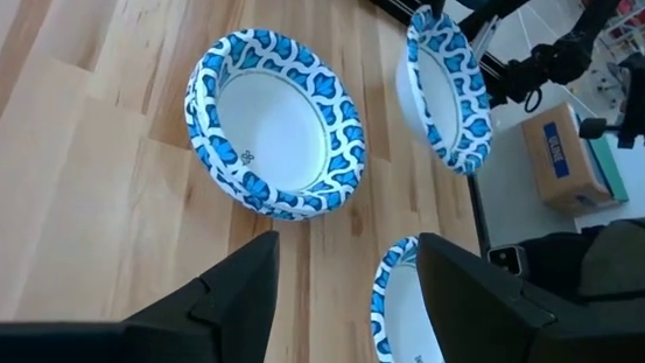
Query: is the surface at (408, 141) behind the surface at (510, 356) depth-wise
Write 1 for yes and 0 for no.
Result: 1
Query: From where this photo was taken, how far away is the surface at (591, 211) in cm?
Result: about 325.4 cm
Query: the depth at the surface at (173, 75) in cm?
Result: about 35.7 cm
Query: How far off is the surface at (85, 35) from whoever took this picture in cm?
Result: about 31.8 cm
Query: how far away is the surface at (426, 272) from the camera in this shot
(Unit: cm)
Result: about 9.8 cm
